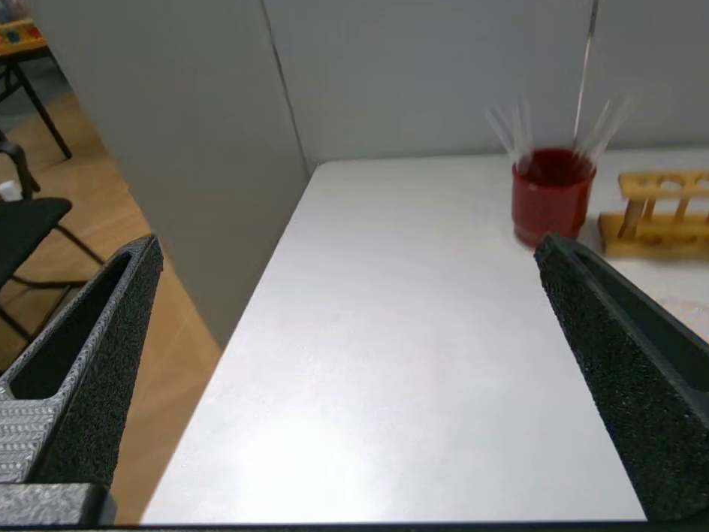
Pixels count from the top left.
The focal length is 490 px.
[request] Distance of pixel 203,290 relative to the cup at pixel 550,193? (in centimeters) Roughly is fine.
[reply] Roughly 87 centimeters
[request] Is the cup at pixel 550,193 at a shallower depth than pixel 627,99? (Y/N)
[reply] Y
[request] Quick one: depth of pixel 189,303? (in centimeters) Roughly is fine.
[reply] Roughly 167 centimeters
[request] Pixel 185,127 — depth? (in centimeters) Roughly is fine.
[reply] Roughly 82 centimeters
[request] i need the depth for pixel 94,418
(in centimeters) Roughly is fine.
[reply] Roughly 8 centimeters
